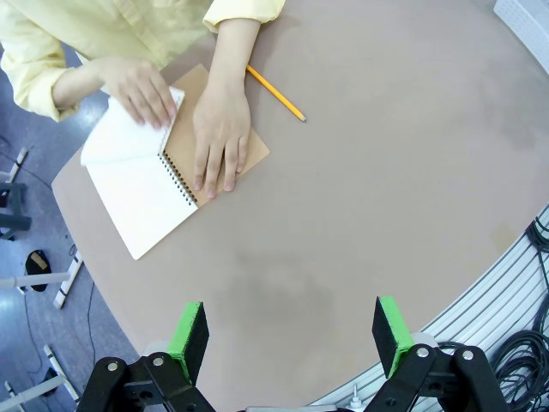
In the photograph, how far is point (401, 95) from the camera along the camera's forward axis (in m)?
0.424

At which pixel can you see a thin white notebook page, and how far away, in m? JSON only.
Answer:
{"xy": [116, 142], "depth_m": 0.477}

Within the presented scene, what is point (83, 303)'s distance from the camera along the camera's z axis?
1.452 meters

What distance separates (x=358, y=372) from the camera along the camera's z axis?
1.345 ft

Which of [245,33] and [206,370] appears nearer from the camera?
[245,33]

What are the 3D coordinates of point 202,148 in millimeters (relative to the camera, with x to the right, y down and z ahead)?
(-101, -87, 425)

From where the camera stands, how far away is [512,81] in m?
0.391

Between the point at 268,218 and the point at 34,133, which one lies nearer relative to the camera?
the point at 268,218

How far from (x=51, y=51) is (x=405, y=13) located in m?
0.623

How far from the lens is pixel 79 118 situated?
1.503 metres

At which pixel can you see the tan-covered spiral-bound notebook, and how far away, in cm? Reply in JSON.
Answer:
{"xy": [147, 202], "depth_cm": 47.4}

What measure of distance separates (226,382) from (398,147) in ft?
1.472

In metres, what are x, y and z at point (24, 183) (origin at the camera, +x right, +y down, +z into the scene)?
(-1.636, -0.178, 1.564)

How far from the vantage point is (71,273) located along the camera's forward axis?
1440 millimetres

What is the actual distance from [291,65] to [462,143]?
293 mm

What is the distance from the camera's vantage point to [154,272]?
0.470m

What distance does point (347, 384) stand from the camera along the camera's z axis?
0.552 m

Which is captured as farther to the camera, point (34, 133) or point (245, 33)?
point (34, 133)

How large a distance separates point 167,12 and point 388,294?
587 mm
